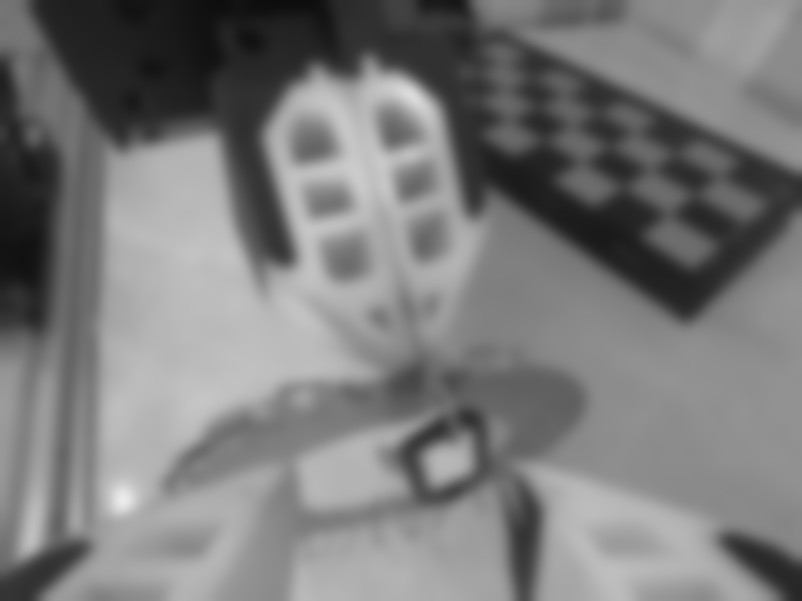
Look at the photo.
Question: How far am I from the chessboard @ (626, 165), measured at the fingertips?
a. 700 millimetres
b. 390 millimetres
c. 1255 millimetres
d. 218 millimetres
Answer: b. 390 millimetres

